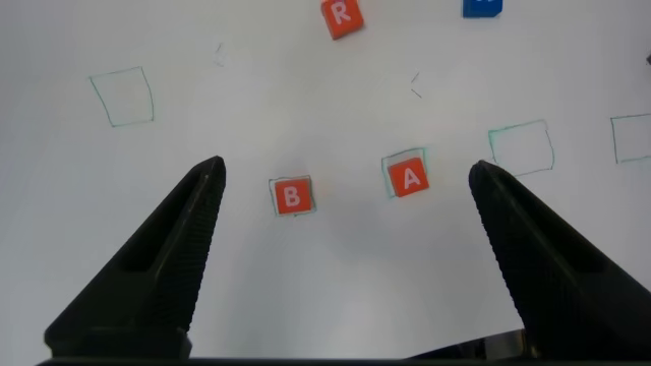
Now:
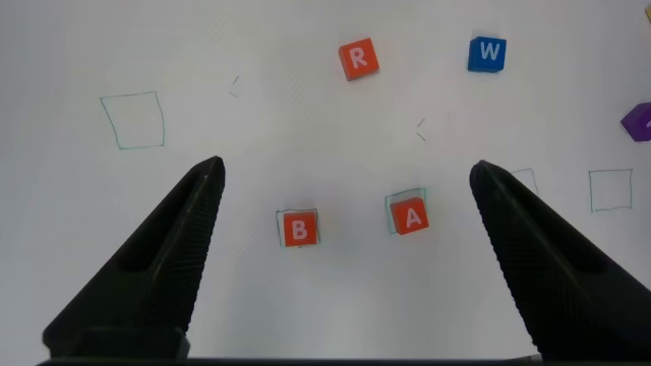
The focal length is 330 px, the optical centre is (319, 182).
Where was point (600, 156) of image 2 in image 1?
[623, 100]
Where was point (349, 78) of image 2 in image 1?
[334, 37]
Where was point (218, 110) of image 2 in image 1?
[203, 80]
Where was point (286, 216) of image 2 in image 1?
[277, 183]
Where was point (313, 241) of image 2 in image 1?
[307, 207]
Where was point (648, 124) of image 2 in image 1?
out of view
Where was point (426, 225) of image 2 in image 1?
[426, 186]
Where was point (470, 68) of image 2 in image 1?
[465, 14]
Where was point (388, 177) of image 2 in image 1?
[382, 138]
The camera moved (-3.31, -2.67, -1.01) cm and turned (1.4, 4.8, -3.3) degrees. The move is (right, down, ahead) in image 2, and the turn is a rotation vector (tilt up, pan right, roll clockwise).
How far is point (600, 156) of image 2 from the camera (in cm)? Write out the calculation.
In image 1: (623, 100)
Lens distortion: small
Corrected for the turn = (623, 100) rotated by (-1.4, -4.8, 3.3) degrees = (578, 129)
Shift in y = 129 - 156 = -27 px
Pixels from centre = 129 - 182 = -53 px
Depth = (focal length * move down - pixels from centre * move ahead) / shift = (330 * (-2.67) - (-53) * (-1.01)) / (-27) = (-881.1 - 53.53) / (-27) = -934.63 / (-27) = 34.6 cm
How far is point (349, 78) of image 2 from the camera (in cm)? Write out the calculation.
In image 1: (334, 37)
Lens distortion: small
Corrected for the turn = (334, 37) rotated by (-1.4, -4.8, 3.3) degrees = (314, 47)
Shift in x = 314 - 349 = -35 px
Pixels from centre = 314 - 319 = -5 px
Depth = (focal length * move right - pixels from centre * move ahead) / shift = (330 * (-3.31) - (-5) * (-1.01)) / (-35) = (-1092.3 - 5.05) / (-35) = -1097.35 / (-35) = 31.4 cm
